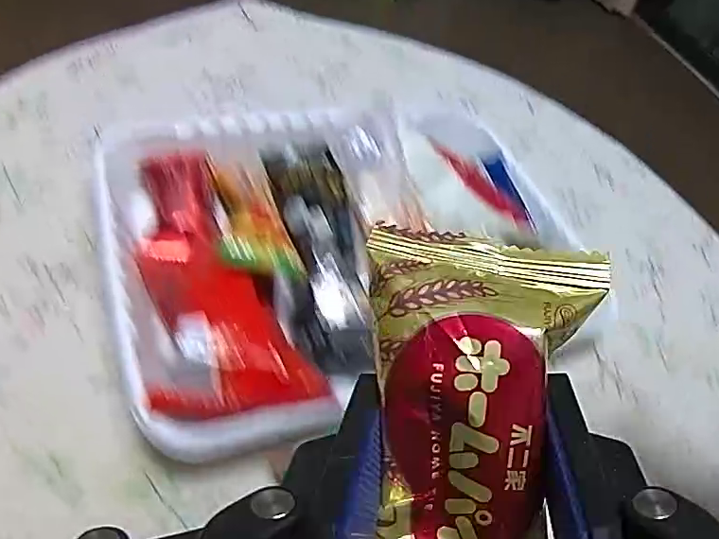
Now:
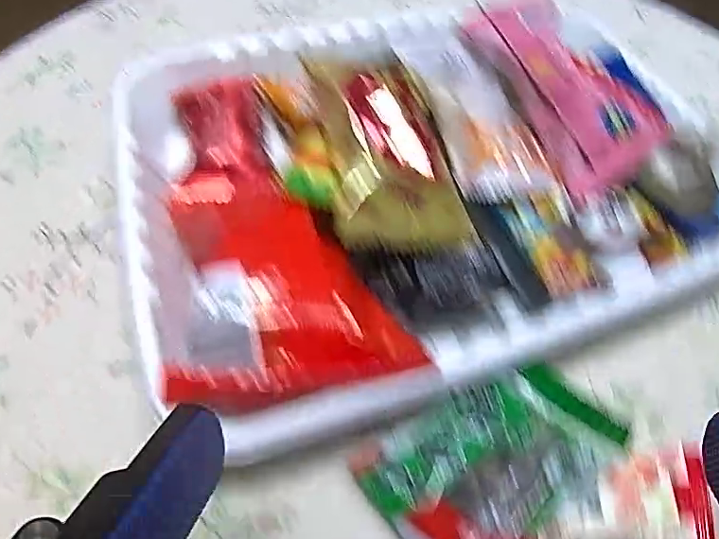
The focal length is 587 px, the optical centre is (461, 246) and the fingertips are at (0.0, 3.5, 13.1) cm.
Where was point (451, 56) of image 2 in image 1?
[363, 148]
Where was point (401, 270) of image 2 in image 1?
[315, 329]
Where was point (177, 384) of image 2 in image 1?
[159, 401]
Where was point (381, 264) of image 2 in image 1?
[301, 322]
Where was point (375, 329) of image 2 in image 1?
[296, 370]
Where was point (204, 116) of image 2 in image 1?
[168, 185]
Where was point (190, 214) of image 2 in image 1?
[157, 268]
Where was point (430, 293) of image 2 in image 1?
[336, 348]
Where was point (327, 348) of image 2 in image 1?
[263, 382]
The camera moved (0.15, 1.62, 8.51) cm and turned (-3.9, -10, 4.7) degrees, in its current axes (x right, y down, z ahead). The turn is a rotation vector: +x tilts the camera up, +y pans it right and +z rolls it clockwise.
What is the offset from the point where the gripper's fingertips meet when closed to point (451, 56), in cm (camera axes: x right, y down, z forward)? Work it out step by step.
Match in image 1: (363, 148)
Lens distortion: too large to triangulate
Depth by eye ≈ 33.8 cm
Right of the camera ≈ -0.6 cm
Down from the camera ≈ -11.4 cm
From the fingertips = (right, down, depth) - fingertips = (-0.6, -11.4, 33.8) - (0.0, 3.5, 13.1) = (-0.6, -14.9, 20.7) cm
Between the fingers? no
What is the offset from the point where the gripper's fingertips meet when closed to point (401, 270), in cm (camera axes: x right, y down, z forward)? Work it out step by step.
Match in image 1: (315, 329)
Lens distortion: too large to triangulate
Depth by eye ≈ 21.7 cm
Right of the camera = (x - centre x) · depth / focal length = (401 - 461) · 21.7 / 587 = -2.2 cm
Down from the camera = (y - centre y) · depth / focal length = (270 - 246) · 21.7 / 587 = 0.9 cm
From the fingertips = (right, down, depth) - fingertips = (-2.2, 0.9, 21.7) - (0.0, 3.5, 13.1) = (-2.2, -2.6, 8.6) cm
Between the fingers? no
